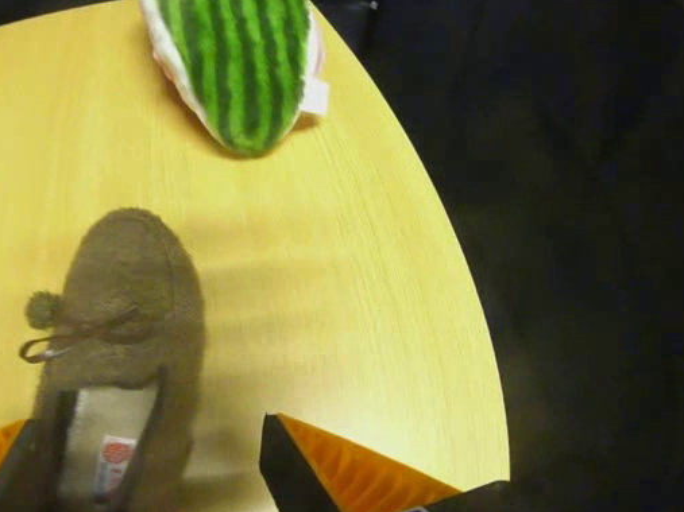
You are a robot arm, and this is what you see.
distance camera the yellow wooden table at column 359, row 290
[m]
0.284 m from the camera.
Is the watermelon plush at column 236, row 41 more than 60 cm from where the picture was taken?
No.
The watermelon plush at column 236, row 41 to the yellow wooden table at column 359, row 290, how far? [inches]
Best guess: 8.4 in.
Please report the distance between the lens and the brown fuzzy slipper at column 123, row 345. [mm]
The camera is 189 mm from the brown fuzzy slipper at column 123, row 345.
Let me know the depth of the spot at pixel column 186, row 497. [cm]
It's roughly 19.7 cm from the lens.
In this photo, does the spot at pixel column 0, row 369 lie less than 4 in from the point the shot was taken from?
No.
